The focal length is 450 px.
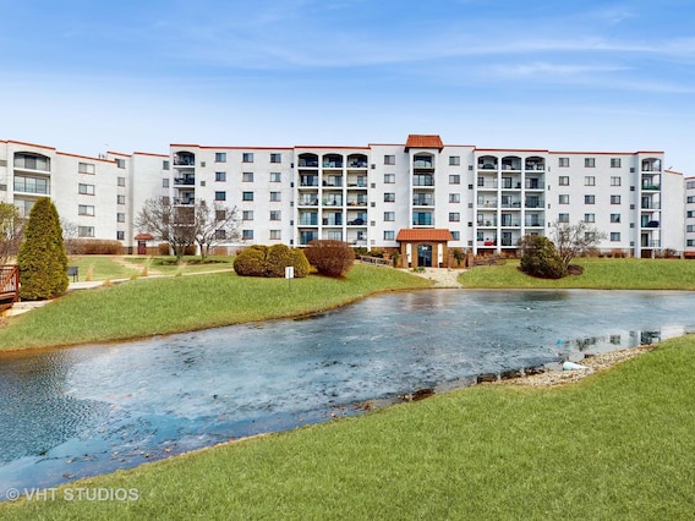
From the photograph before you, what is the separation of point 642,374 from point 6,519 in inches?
439

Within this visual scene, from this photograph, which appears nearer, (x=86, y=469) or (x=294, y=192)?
(x=86, y=469)

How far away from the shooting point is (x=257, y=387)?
11.4 meters

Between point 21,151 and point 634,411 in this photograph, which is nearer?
point 634,411

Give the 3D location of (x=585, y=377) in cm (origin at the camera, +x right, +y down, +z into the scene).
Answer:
(567, 278, 1055)

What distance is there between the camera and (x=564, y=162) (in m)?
61.8

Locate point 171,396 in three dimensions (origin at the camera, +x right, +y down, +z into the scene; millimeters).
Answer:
(-4208, 3270, 10818)

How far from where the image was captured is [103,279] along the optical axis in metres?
30.4

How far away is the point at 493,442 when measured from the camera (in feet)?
21.4

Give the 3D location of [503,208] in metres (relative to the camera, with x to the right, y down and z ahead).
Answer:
(21.22, -7.08, 60.48)

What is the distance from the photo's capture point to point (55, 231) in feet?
71.0

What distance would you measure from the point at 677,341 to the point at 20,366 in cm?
1933

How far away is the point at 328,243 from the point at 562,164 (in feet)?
139

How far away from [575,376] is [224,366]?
31.8 ft

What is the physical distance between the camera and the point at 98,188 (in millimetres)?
59104

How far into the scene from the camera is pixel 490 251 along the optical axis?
201ft

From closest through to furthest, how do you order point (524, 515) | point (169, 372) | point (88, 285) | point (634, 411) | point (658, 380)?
point (524, 515)
point (634, 411)
point (658, 380)
point (169, 372)
point (88, 285)

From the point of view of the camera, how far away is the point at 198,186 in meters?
59.4

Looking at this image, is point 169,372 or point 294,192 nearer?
point 169,372

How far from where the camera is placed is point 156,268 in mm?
38950

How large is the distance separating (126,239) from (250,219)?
17961 mm

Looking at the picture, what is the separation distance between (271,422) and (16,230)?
2495 centimetres

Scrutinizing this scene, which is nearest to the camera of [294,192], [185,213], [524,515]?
[524,515]
